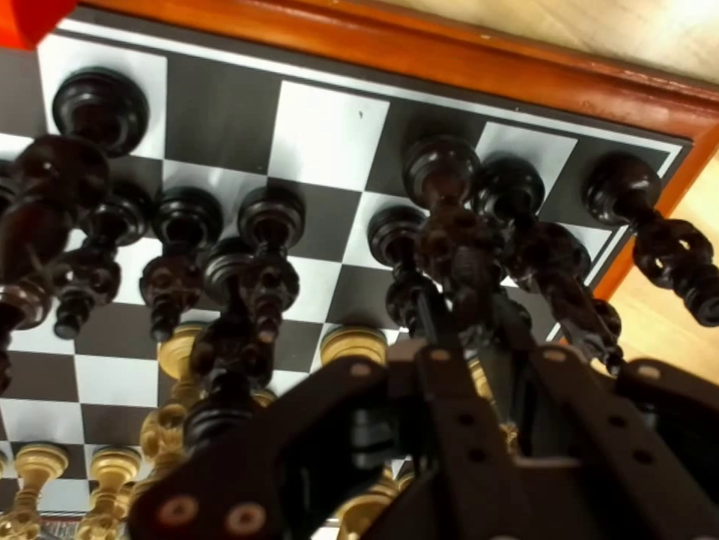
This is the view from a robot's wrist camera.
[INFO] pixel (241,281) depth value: 19.5 cm
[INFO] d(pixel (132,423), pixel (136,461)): 3.2 cm
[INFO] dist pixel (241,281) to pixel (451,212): 7.7 cm
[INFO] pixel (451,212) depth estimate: 18.1 cm
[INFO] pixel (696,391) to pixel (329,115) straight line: 14.7 cm
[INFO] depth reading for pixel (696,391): 11.2 cm
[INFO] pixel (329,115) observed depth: 20.4 cm
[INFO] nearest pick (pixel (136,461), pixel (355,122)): pixel (355,122)
